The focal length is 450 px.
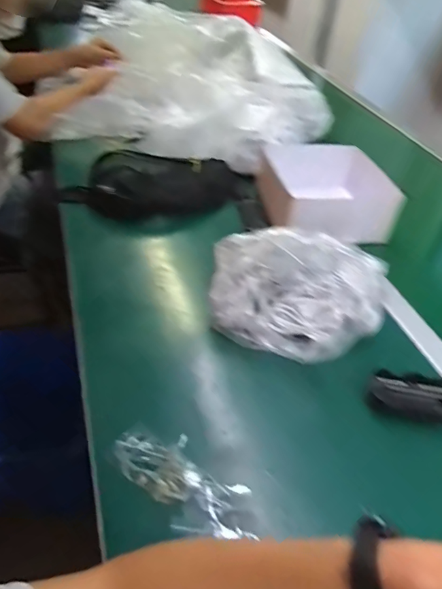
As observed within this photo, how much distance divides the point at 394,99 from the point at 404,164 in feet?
0.950

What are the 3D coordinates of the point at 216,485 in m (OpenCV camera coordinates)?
(-0.004, 0.195, 0.464)

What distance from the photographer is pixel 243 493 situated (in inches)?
18.18

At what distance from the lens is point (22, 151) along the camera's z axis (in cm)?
118.9

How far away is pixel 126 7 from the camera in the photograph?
5.926 feet

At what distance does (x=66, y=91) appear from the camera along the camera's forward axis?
114.1 centimetres

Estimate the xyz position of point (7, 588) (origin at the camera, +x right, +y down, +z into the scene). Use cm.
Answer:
(-14.2, 19.6, 30.5)

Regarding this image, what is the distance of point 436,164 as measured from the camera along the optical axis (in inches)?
83.05

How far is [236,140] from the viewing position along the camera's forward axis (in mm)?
941

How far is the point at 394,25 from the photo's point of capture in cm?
171.9

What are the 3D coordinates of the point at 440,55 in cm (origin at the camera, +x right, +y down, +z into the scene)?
(102.7, -111.6, 209.9)

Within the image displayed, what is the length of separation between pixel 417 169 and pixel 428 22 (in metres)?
0.600

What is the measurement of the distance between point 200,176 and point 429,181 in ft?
5.500

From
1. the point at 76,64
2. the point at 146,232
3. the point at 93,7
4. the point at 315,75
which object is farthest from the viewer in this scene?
the point at 93,7

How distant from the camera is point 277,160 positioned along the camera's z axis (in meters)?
0.845

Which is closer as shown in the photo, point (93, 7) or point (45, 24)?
point (45, 24)

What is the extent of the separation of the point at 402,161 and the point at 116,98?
1.507 metres

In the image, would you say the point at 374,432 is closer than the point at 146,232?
Yes

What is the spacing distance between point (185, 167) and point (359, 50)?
1.273 metres

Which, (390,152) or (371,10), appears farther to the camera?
(390,152)

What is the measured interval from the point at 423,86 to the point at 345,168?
1.729 metres

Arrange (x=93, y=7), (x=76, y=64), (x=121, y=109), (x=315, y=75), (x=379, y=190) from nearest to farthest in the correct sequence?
(x=379, y=190) → (x=121, y=109) → (x=76, y=64) → (x=315, y=75) → (x=93, y=7)

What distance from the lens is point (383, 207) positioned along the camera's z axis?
928mm
